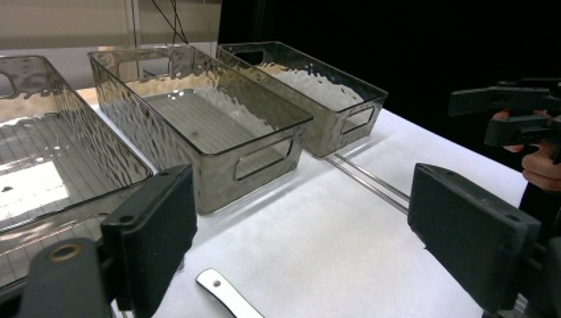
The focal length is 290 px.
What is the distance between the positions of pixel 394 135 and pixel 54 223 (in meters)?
0.489

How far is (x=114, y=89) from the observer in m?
0.335

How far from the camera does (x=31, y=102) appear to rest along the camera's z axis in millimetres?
349

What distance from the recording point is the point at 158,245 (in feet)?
0.232

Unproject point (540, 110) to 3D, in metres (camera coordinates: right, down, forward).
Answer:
(0.257, -0.048, 0.282)

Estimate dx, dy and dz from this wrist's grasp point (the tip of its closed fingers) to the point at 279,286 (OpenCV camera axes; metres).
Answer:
(-0.010, 0.100, 0.128)

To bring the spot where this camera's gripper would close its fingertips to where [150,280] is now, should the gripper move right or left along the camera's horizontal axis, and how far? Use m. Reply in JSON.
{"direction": "left", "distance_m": 0.041}

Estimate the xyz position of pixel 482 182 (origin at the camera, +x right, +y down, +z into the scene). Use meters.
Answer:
(0.314, 0.035, 0.444)

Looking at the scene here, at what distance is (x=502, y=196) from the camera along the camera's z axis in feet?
1.376

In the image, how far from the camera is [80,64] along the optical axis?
538 millimetres

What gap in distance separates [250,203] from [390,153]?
0.263 m

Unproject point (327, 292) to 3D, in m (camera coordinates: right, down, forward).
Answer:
(0.040, 0.114, 0.245)

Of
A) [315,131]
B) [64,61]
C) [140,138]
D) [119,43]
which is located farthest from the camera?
[119,43]

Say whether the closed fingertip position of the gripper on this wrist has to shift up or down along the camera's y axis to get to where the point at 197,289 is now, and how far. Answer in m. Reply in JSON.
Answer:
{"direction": "down", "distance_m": 0.095}

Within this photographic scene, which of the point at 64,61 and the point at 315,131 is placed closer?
the point at 315,131

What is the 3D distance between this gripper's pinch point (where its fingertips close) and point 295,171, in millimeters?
261

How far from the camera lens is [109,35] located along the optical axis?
1.127 meters

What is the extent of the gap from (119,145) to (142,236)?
204 mm

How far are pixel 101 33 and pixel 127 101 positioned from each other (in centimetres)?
104.2

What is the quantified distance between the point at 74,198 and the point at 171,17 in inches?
46.72

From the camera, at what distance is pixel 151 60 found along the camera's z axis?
424 mm

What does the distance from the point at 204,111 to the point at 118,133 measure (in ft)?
0.420

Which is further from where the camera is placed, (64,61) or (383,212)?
(64,61)

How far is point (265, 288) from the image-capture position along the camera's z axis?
0.238 m

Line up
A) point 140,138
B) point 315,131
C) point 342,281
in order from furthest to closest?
point 315,131 > point 140,138 > point 342,281

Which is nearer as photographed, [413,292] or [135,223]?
[135,223]

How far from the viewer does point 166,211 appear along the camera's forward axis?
0.248 feet
